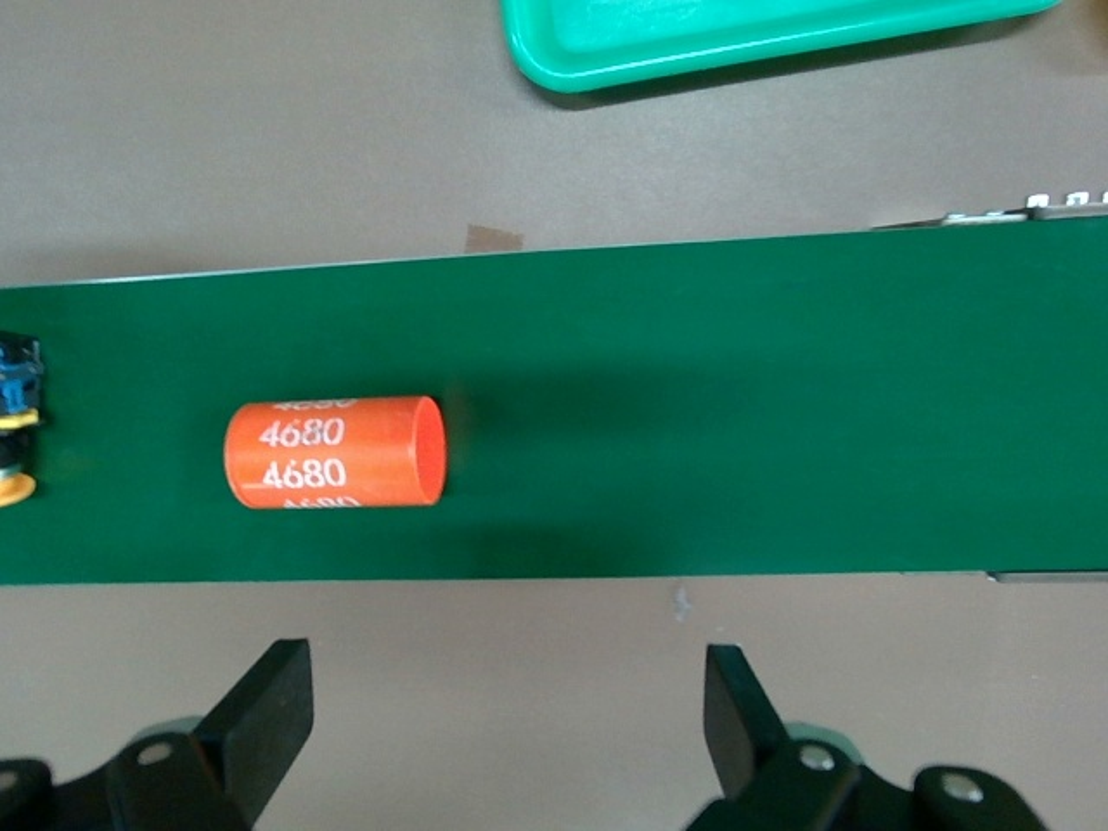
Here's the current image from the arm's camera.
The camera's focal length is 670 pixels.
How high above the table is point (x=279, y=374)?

around 71 millimetres

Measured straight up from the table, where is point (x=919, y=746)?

around 0 millimetres

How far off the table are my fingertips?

around 212 millimetres

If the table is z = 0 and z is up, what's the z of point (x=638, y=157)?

around 0 millimetres

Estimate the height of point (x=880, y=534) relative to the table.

around 71 millimetres

